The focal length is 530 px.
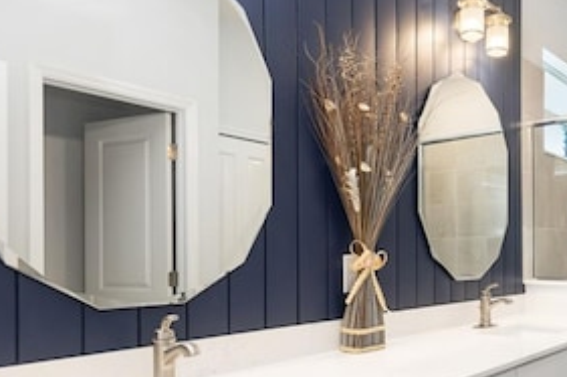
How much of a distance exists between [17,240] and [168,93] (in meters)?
0.48

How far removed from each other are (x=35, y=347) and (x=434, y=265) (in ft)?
4.53

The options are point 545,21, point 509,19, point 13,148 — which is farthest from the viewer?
point 545,21

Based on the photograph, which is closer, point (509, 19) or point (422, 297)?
point (422, 297)

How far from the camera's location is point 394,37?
77.3 inches

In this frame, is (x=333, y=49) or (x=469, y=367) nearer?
(x=469, y=367)

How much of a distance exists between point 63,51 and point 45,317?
551mm

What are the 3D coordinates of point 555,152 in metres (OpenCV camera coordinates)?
(1.43, -0.21, 2.55)

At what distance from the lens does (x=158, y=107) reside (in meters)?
1.41

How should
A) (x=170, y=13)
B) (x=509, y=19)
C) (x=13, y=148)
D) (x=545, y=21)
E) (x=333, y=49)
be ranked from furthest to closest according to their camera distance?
(x=545, y=21)
(x=509, y=19)
(x=333, y=49)
(x=170, y=13)
(x=13, y=148)

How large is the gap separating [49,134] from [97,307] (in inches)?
14.6

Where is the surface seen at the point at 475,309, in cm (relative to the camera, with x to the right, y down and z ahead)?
(84, 53, 215)

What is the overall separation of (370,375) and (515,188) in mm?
1571

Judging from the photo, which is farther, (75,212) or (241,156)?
(241,156)

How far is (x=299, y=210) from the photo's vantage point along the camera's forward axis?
1.62 meters

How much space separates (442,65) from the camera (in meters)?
2.15

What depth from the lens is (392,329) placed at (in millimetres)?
1816

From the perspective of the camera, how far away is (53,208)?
1.23 m

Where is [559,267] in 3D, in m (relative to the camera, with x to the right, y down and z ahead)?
(1.45, 0.41, 2.50)

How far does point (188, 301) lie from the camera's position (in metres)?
1.37

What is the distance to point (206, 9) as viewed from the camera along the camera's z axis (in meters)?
1.49

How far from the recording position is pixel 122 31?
1.38 meters

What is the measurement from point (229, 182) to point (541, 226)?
71.2 inches
